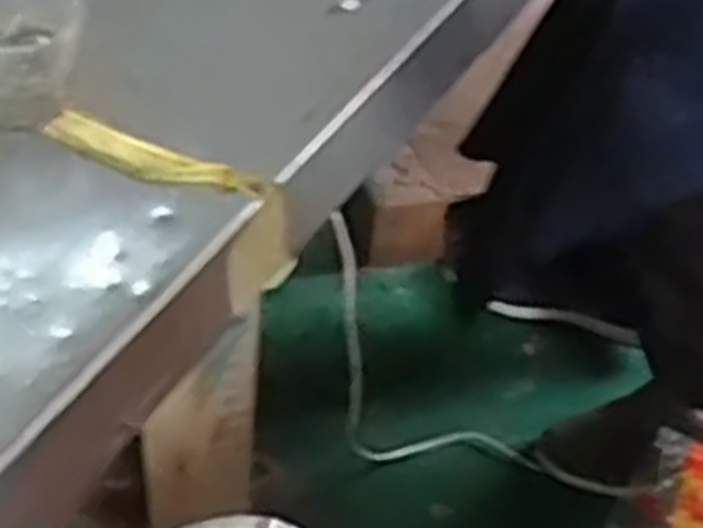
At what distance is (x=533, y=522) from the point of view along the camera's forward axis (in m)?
1.211

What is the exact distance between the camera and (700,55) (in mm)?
833

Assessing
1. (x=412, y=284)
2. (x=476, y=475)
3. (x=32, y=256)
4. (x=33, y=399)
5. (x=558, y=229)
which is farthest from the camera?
(x=412, y=284)

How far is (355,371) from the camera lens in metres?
1.149

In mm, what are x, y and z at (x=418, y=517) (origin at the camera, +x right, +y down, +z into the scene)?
(68, 260, 1202)

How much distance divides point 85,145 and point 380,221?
0.874 meters

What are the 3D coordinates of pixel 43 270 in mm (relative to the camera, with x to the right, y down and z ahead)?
(-125, 3, 474)

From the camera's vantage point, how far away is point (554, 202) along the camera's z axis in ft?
3.247

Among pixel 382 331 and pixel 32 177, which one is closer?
pixel 32 177

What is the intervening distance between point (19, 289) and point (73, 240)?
0.107 ft

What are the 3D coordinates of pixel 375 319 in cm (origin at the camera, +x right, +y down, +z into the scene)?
(2.5, 5.9, 125.0)

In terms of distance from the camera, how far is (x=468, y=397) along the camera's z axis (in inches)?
49.29

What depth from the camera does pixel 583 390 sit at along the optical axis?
50.44 inches

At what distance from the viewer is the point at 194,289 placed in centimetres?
48.5

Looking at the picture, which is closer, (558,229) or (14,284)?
(14,284)

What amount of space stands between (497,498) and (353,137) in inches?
17.77

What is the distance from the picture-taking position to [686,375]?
44.12 inches

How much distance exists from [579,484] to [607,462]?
0.038m

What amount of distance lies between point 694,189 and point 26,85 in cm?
56.2

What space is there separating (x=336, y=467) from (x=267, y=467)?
0.073m

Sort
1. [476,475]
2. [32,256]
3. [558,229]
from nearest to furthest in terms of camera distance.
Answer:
[32,256] → [558,229] → [476,475]

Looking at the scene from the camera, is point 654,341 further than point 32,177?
Yes

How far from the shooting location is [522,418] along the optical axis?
1250 millimetres
